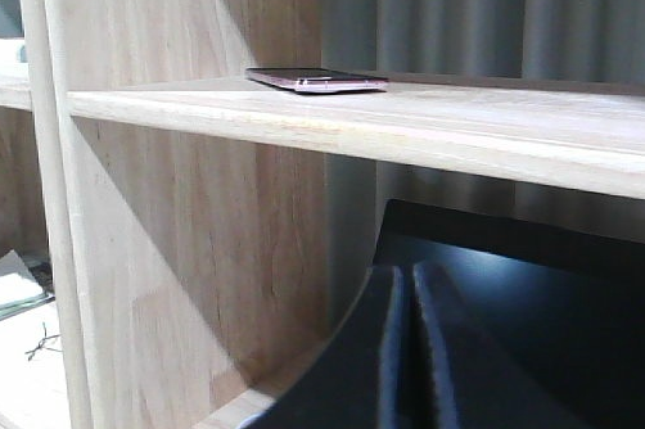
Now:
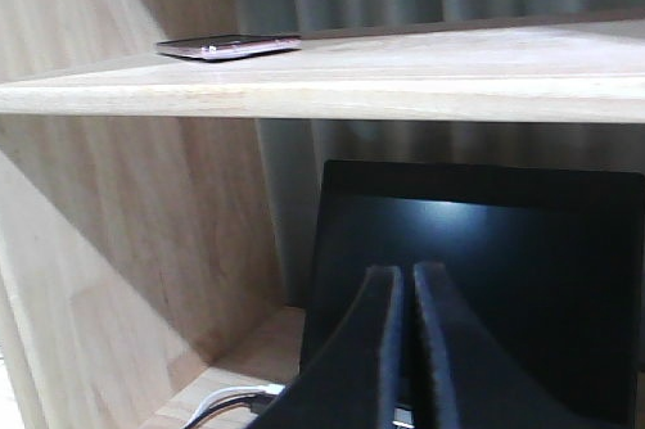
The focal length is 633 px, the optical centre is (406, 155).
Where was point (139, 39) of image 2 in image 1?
[231, 62]
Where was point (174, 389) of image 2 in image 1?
[213, 406]
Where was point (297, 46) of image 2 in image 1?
[383, 88]
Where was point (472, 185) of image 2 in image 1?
[534, 244]
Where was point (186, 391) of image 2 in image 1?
[225, 409]
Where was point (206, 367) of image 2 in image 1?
[246, 388]
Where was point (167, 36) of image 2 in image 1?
[256, 63]
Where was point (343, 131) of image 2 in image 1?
[407, 174]
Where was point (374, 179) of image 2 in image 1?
[435, 224]
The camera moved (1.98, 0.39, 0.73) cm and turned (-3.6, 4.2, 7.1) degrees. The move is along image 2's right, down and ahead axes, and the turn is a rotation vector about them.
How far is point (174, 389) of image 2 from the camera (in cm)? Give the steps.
Same point in image 1: (213, 406)
Lens distortion: small
Without the rotation = (213, 406) rotated by (3.6, -4.2, -7.1) degrees = (197, 391)
Parallax in x = 197 - 174 = 23 px
Pixels from centre = 197 - 406 = -209 px
Depth = (focal length × move right - pixels from centre × move ahead) / parallax = (633 × 1.98 - (-209) × 0.73) / 23 = (1253.34 - (-152.57)) / 23 = 1405.91 / 23 = 61.1 cm
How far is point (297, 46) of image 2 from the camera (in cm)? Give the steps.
Same point in image 1: (383, 88)
Lens distortion: small
Without the rotation = (383, 88) rotated by (3.6, -4.2, -7.1) degrees = (325, 53)
Parallax in x = 325 - 297 = 28 px
Pixels from centre = 325 - 406 = -81 px
Depth = (focal length × move right - pixels from centre × move ahead) / parallax = (633 × 1.98 - (-81) × 0.73) / 28 = (1253.34 - (-59.13)) / 28 = 1312.47 / 28 = 46.9 cm
